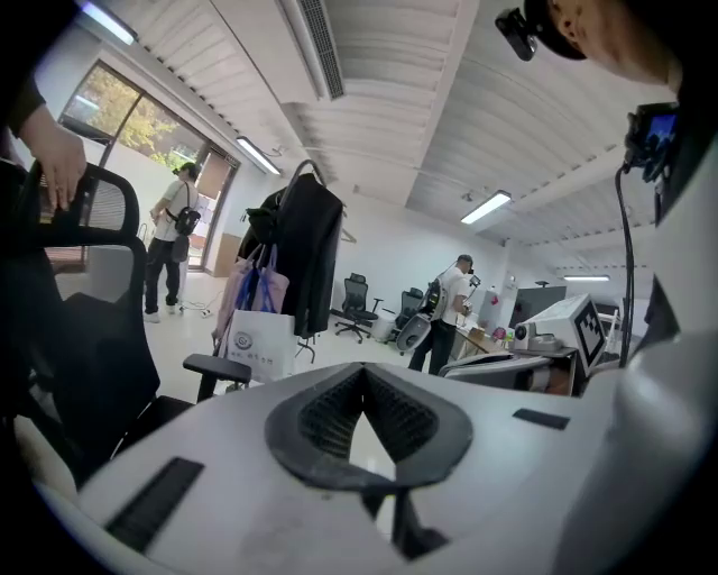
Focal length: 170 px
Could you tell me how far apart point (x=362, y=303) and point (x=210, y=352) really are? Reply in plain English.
The actual distance between point (x=362, y=303) and point (x=210, y=352) is close to 239cm.
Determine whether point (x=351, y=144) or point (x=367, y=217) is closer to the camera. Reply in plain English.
Comparing how far point (x=351, y=144) and point (x=367, y=217) are from the camera, the nearer is point (x=351, y=144).
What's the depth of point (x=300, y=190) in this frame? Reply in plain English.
From the viewpoint of this photo, point (x=300, y=190) is 70cm away.
